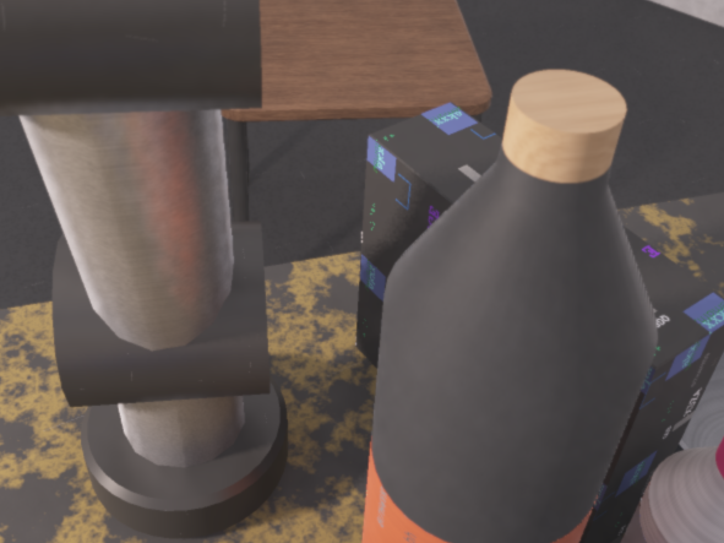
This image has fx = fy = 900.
**Question:** Find out if the bottle @ [511, 346] is farther than 130 millimeters from the camera
A. Yes
B. No
**Answer:** A. Yes

**Question:** Compute the depth of the spot at pixel [529, 369] in camera coordinates.
A. 417 millimeters
B. 256 millimeters
**Answer:** B. 256 millimeters

**Question:** Please report the distance between the lens and the spot at pixel [534, 136].
A. 232 millimeters
B. 113 millimeters
**Answer:** A. 232 millimeters

**Question:** the depth at the spot at pixel [592, 229]?
A. 248 millimeters
B. 162 millimeters
**Answer:** A. 248 millimeters

**Question:** How far from the camera would you say the spot at pixel [137, 72] is?
A. 235 millimeters
B. 108 millimeters
**Answer:** A. 235 millimeters

**Question:** Which of these two is further from the camera: the spot at pixel [276, 315], the spot at pixel [200, 27]?
A. the spot at pixel [200, 27]
B. the spot at pixel [276, 315]
**Answer:** B. the spot at pixel [276, 315]

